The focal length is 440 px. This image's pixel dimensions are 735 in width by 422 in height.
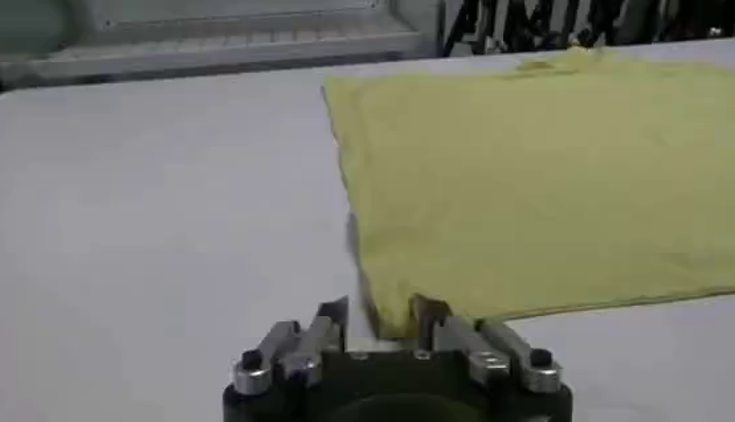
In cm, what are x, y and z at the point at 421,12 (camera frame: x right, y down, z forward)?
(13.0, -47.7, 104.4)

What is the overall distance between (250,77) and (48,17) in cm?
86.3

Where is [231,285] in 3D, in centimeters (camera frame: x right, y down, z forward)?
(-8.1, 4.4, 25.6)

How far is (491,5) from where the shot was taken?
1169 millimetres

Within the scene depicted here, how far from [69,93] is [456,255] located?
1.882ft

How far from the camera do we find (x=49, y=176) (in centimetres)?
37.2

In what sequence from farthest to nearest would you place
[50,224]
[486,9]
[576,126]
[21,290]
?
[486,9] > [576,126] > [50,224] > [21,290]

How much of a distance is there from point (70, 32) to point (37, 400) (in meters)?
1.325

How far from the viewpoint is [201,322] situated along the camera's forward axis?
0.764ft

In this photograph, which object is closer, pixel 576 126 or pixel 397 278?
pixel 397 278

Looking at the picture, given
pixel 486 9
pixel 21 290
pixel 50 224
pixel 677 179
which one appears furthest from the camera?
pixel 486 9

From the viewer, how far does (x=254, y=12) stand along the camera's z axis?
131.0 cm

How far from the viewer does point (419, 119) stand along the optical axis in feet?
1.512

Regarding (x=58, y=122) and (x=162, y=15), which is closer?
(x=58, y=122)

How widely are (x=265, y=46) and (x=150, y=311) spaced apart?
90.0cm

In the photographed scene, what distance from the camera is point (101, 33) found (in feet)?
3.891

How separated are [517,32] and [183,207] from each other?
3.469 ft

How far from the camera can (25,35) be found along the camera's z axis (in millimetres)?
976

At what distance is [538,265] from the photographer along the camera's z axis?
10.52 inches

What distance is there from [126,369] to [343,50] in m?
0.960

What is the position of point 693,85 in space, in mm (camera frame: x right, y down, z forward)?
(395, -153, 534)

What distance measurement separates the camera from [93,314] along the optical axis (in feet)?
0.779

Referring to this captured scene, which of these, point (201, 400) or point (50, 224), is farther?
point (50, 224)
